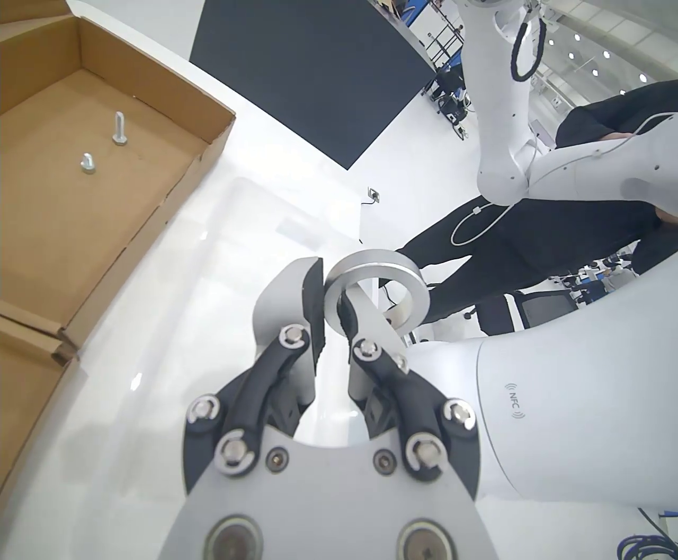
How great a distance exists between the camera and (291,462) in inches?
2.29

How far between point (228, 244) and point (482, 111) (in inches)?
18.58

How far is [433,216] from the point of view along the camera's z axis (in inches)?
109.48

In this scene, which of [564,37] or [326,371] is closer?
[326,371]

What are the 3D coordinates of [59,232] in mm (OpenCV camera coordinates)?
(-257, -49, 222)

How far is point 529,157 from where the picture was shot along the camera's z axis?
44.9cm

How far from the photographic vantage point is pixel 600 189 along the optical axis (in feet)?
1.215

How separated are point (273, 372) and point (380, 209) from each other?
218.2cm

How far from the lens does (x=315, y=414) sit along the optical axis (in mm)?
298

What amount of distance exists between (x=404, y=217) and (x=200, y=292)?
2.295 meters

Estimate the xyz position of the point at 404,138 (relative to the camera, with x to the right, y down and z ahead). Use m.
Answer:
(0.962, -1.884, 3.246)

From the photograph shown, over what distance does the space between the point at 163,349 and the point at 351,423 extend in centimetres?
23.3

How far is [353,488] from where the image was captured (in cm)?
5.4

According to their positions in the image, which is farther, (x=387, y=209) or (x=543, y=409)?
(x=387, y=209)

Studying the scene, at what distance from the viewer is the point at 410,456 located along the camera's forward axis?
0.190ft

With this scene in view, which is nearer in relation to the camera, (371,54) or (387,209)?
(371,54)

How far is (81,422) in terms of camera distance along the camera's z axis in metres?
0.183

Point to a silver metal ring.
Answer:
(376, 294)
